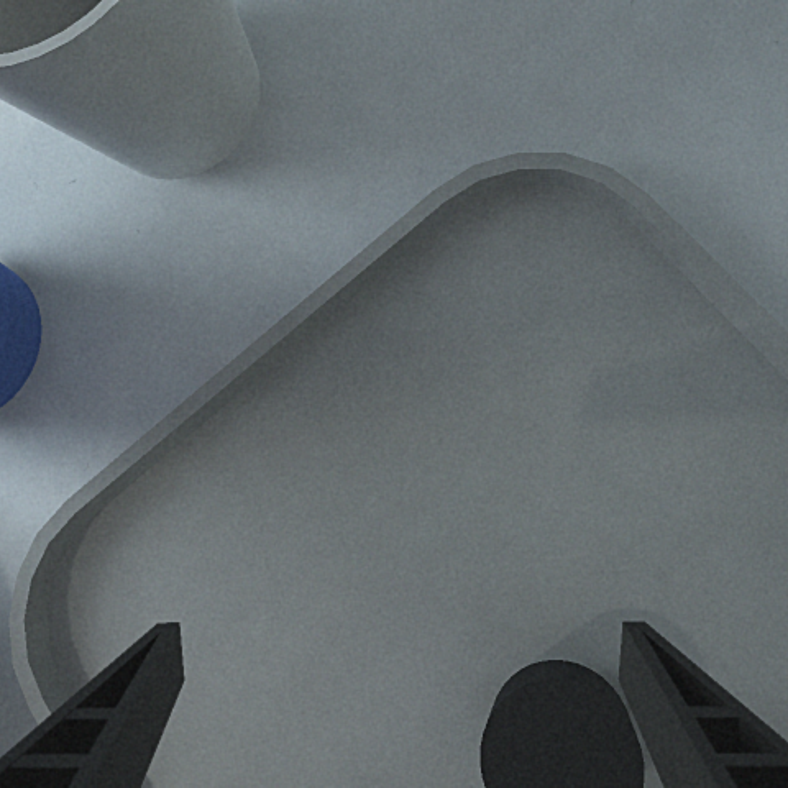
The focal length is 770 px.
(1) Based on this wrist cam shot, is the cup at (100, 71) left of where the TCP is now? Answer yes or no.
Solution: Yes.
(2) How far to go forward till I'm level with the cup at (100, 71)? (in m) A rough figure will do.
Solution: Roughly 0.08 metres.
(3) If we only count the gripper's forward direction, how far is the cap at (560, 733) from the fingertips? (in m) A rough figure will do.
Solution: Roughly 0.04 metres.
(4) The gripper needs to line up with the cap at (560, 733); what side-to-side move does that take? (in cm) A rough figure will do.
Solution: Right: 3 centimetres.
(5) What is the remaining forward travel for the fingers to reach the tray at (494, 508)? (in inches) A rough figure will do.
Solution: Roughly 3 inches.
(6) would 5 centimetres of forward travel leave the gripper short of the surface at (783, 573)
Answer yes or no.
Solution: Yes.
